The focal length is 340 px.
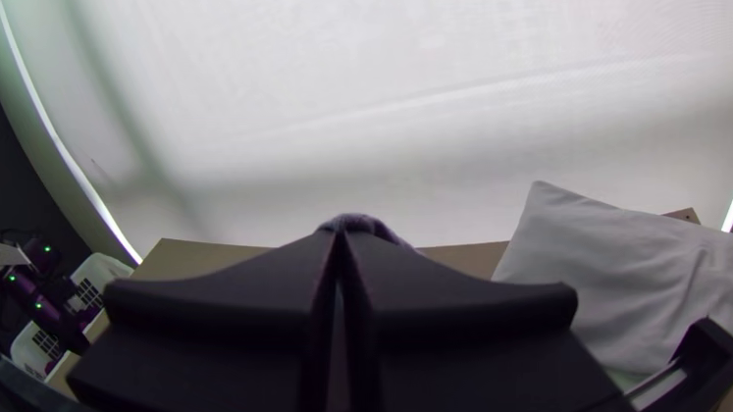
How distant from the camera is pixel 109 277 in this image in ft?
3.023

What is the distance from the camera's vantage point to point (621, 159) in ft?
1.387

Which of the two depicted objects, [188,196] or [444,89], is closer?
[444,89]

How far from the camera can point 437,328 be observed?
0.040 meters

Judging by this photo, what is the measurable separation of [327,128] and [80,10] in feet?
2.117

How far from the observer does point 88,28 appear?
0.476 metres

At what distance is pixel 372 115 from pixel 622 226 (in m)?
0.369

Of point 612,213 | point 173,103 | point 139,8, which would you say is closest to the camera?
point 612,213

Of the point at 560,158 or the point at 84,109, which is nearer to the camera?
the point at 560,158

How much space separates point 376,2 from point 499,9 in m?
0.159

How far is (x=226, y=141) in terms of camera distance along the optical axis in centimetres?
58.6

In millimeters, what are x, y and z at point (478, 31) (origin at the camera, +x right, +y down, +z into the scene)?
(145, -212, 365)

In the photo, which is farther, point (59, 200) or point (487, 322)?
point (59, 200)

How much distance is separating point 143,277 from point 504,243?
2.655ft

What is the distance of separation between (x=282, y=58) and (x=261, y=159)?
20.5 cm

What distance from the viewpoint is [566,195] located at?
0.355 meters

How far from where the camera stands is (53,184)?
1020 mm

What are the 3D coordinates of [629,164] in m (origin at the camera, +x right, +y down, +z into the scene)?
(0.430, -0.044, 0.424)

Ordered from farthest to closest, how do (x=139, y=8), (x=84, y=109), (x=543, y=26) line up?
(x=84, y=109) > (x=139, y=8) > (x=543, y=26)

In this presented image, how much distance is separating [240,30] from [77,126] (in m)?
0.720

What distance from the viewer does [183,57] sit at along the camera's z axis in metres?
0.482

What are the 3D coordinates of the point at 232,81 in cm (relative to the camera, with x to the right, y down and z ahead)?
(-22.1, -19.9, 49.5)

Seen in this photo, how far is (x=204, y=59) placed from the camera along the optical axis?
47.7 cm
